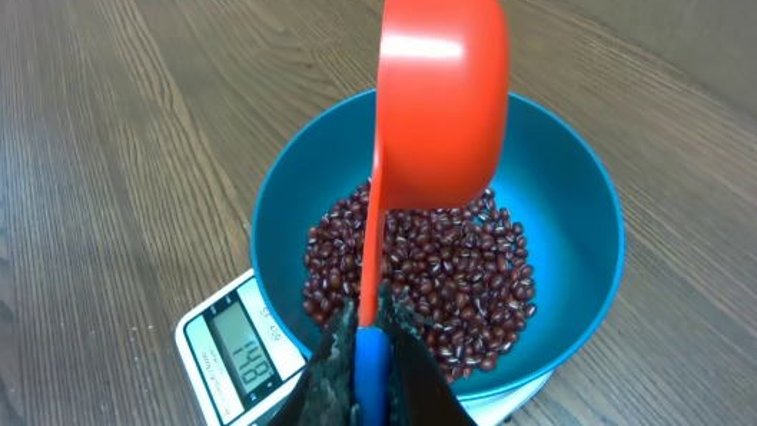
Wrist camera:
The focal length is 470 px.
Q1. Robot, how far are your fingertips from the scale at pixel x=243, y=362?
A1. 8.0 inches

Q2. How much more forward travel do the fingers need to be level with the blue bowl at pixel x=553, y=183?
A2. 6.1 inches

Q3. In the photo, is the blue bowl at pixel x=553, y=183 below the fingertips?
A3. no

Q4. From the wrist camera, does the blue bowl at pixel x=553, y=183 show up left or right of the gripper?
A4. right

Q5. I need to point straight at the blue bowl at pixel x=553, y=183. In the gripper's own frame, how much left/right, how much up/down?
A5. right 3.5 inches and down 1.6 inches

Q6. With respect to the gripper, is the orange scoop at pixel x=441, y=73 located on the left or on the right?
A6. right

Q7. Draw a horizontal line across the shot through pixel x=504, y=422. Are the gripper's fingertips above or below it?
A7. above

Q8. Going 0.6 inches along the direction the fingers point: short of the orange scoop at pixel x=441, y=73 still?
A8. yes

